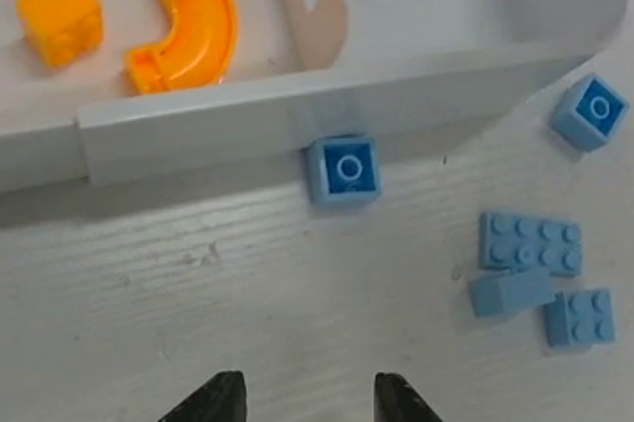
0.77 cm: is the one-stud pale blue brick seen at <592, 110> wider than that?
A) Yes
B) No
A)
How wide is the tiny blue tile seen at <344, 172> where the fingers would close on it? No need to be exact.
2 cm
Straight-line distance, the one-stud pale blue brick seen at <592, 110> to the tiny blue tile seen at <344, 172>?
A) 8 cm
B) 19 cm
C) 12 cm
A)
How far away from the viewer does the tiny blue tile seen at <344, 172> sit?
A) 18 cm
B) 12 cm
A)
